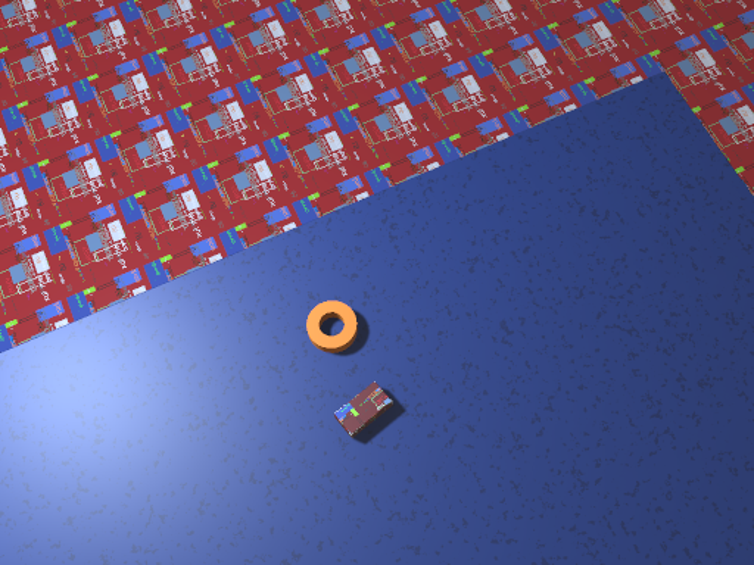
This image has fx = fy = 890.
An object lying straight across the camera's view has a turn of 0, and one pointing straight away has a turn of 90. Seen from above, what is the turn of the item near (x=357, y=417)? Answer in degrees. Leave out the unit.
39
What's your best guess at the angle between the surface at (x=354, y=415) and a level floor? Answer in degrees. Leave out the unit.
0
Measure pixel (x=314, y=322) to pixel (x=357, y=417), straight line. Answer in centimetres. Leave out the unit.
13.3
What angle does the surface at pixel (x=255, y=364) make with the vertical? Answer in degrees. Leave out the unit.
90
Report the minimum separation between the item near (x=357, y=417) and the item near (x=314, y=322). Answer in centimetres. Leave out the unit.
6.1
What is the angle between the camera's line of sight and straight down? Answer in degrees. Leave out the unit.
23
